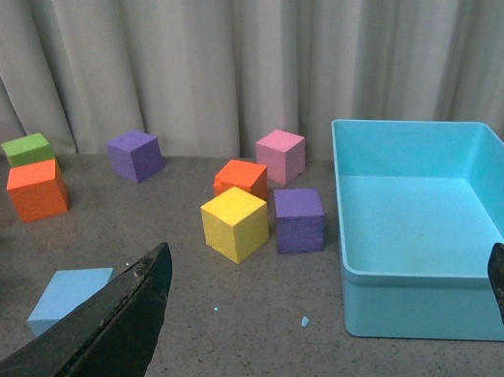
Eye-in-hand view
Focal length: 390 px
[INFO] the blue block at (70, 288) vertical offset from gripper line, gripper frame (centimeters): 21.7 down
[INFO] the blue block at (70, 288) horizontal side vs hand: left
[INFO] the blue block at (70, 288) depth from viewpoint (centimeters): 36.9
